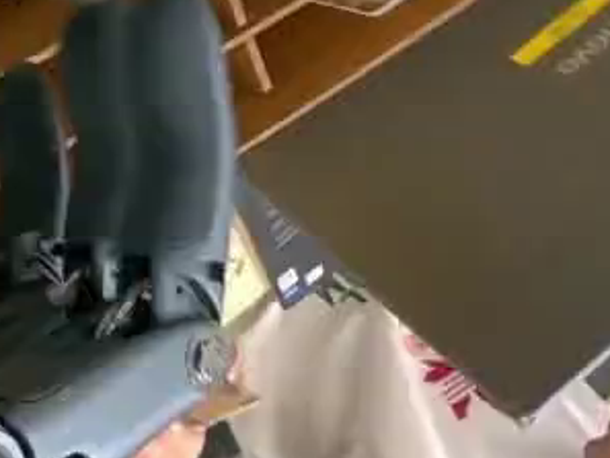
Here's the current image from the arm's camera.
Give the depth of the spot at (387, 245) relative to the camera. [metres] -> approx. 0.435 meters
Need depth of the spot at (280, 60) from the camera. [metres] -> approx. 0.325 meters
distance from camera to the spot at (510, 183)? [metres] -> approx. 0.432 meters
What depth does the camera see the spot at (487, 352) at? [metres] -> approx. 0.384 meters
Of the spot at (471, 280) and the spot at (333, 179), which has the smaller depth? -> the spot at (471, 280)
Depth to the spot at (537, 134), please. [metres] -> approx. 0.444 meters
